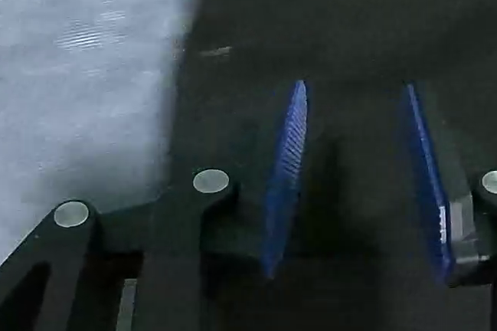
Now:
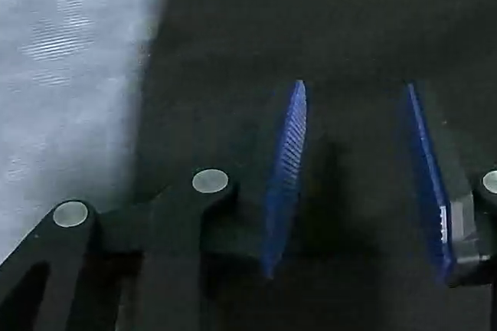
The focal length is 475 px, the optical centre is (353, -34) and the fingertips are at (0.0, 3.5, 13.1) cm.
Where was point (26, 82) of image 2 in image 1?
[61, 75]
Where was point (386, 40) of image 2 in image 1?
[410, 38]
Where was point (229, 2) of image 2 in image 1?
out of view
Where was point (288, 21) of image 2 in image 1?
[317, 19]
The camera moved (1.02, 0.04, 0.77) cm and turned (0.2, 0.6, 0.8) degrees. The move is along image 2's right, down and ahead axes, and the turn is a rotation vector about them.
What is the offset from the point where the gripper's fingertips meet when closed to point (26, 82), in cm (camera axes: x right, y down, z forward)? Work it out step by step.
Same point in image 1: (61, 75)
Lens distortion: too large to triangulate
Estimated depth: about 14.9 cm
Right of the camera: about -12.8 cm
Down from the camera: about 4.5 cm
From the fingertips = (right, down, depth) - fingertips = (-12.8, 4.5, 14.9) - (0.0, 3.5, 13.1) = (-12.8, 1.0, 1.8) cm
Between the fingers? no
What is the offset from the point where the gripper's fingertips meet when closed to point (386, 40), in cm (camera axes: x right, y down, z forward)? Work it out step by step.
Same point in image 1: (410, 38)
Lens distortion: small
Without the rotation = (410, 38) rotated by (-0.2, -0.6, -0.8) degrees = (406, 39)
Parallax in x = 406 - 386 = 20 px
Pixels from centre = 406 - 353 = 53 px
Depth = (focal length * move right - pixels from centre * move ahead) / parallax = (475 * 1.02 - 53 * 0.77) / 20 = (484.5 - 40.81) / 20 = 443.69 / 20 = 22.2 cm
Right of the camera = (x - centre x) * depth / focal length = (386 - 353) * 22.2 / 475 = 1.5 cm
Down from the camera = (y - centre y) * depth / focal length = (40 - (-34)) * 22.2 / 475 = 3.5 cm
From the fingertips = (right, down, depth) - fingertips = (1.5, 3.5, 22.2) - (0.0, 3.5, 13.1) = (1.5, 0.0, 9.1) cm
Between the fingers? no
